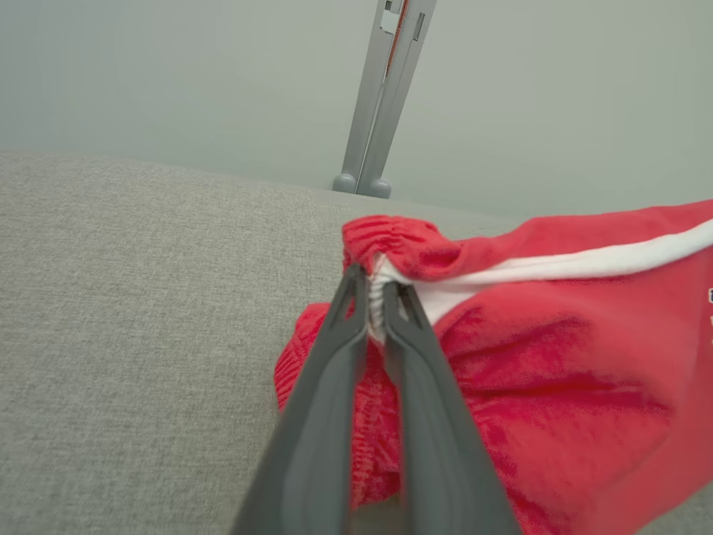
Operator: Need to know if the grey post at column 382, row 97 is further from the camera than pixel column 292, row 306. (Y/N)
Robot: Y
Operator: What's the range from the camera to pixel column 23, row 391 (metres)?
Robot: The camera is 0.140 metres from pixel column 23, row 391.
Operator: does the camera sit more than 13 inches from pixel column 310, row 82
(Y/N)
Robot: Y
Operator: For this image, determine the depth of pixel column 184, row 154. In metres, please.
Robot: I'd estimate 0.586 metres.
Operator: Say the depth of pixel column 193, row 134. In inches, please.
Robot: 22.3 inches.
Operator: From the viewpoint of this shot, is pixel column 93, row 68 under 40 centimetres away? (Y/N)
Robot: N
